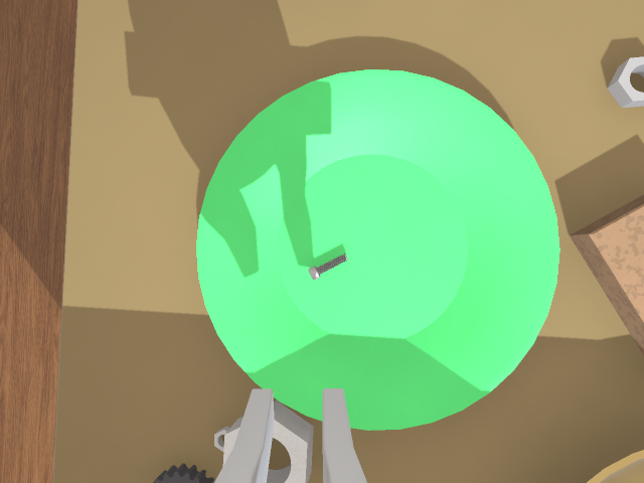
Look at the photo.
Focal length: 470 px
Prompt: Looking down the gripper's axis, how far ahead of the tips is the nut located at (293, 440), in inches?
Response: About 1.0 in.

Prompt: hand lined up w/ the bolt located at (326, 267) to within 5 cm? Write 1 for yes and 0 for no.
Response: 1

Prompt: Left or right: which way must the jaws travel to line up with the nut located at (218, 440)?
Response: Easy: left.

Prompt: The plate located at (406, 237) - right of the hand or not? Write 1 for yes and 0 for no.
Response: 1

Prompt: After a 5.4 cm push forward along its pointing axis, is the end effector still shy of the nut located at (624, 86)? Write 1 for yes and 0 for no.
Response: 1

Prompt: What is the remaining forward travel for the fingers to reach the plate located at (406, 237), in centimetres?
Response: 6.8 cm ahead.

